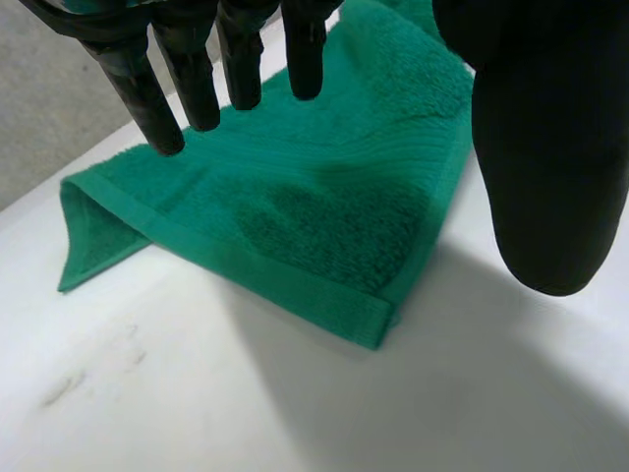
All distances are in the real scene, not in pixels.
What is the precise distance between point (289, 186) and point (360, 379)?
0.123m

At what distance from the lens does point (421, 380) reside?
4.60 inches

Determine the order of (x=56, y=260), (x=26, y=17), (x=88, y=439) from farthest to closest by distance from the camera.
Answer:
(x=26, y=17) > (x=56, y=260) > (x=88, y=439)

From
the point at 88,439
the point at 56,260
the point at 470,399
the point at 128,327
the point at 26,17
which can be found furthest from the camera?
the point at 26,17

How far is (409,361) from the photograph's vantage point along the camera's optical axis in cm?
12.3

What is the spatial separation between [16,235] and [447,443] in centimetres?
54.9

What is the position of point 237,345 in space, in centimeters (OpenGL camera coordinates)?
(-3.3, -4.4, -16.1)

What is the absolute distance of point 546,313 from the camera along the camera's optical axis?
0.377ft

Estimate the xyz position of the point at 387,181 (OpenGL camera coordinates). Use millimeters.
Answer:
(34, 28, -184)

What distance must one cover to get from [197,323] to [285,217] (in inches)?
2.66

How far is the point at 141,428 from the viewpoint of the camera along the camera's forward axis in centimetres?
15.3

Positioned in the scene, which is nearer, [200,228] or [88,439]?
[88,439]

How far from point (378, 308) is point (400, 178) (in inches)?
2.83

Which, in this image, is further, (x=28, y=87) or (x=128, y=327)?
(x=28, y=87)

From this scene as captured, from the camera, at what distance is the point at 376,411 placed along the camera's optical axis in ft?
0.380

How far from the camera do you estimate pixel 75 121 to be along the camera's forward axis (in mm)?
631

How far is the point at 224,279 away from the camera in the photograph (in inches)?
7.78

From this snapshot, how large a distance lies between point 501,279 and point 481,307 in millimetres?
13

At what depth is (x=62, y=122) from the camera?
0.624 metres

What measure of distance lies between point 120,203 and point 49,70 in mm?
476

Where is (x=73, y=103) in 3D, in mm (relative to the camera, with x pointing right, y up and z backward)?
(-393, 220, -620)

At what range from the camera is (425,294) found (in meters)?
0.137
